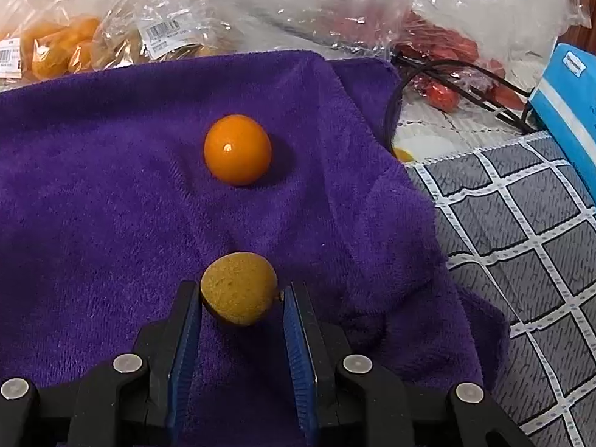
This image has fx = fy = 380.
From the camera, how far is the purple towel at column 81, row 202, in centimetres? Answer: 18.0 cm.
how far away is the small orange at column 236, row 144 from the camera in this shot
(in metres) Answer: 0.168 m.
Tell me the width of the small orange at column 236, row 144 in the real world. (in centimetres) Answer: 3.2 cm.
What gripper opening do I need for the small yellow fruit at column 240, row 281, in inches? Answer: 0.9 in.
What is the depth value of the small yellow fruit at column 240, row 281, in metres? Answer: 0.114 m.
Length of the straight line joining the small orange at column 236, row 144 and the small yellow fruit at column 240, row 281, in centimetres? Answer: 7.3 cm.
